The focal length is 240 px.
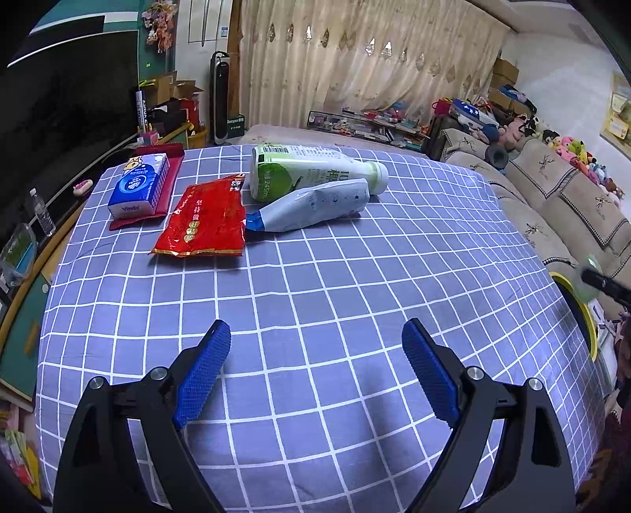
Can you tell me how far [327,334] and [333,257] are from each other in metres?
0.071

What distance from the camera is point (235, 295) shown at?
0.162m

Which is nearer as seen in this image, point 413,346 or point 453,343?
point 413,346

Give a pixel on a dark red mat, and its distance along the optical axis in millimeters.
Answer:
(168, 186), 225 millimeters

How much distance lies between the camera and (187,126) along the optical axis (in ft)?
5.030

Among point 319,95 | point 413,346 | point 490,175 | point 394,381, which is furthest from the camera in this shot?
point 319,95

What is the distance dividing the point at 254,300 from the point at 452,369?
0.129 metres

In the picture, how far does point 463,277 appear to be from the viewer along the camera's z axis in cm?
20.7

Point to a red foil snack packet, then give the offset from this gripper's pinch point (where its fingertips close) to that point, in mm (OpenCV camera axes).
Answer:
[205,219], offset (-93, -70, 64)

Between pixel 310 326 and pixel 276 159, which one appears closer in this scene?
pixel 310 326

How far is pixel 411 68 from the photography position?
1.848 metres

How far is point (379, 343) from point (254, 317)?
84mm

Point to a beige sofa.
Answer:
(552,190)

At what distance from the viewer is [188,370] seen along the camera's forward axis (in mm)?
72

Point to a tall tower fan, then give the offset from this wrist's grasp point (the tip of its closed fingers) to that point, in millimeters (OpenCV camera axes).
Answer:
(222, 97), offset (-812, -1484, 1565)

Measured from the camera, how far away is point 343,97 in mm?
2224

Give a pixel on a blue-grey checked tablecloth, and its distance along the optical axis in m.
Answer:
(335,300), 0.172 m

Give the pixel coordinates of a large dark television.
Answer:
(67, 130)

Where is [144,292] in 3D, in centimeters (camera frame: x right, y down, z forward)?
(-12.6, 2.4, 14.9)

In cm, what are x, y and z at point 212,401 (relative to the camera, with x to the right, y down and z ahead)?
(-5.7, 7.9, 11.1)

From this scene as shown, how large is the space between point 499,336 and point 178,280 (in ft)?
0.900

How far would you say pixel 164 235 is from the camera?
0.583 ft

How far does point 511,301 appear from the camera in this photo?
0.195m
